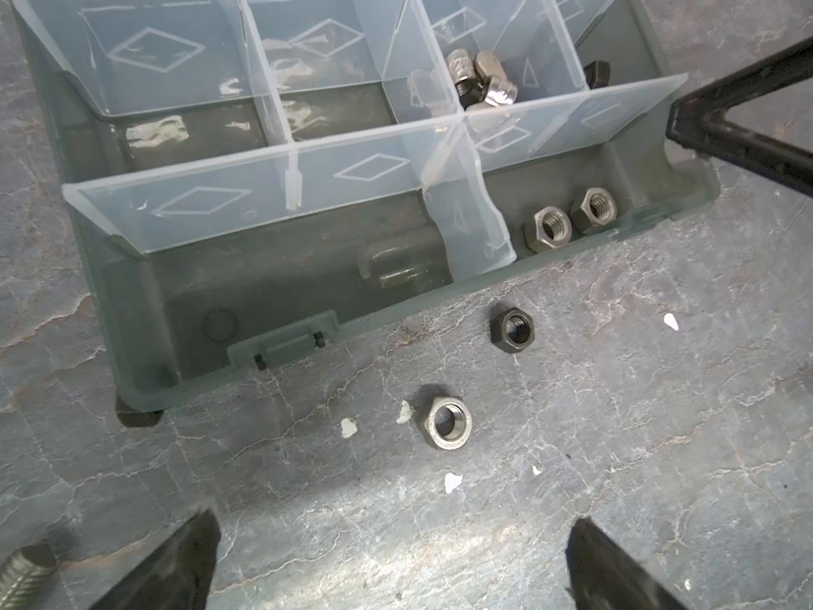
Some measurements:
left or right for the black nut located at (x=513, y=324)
Right
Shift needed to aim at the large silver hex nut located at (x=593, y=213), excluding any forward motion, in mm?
Right by 131 mm, then up by 42 mm
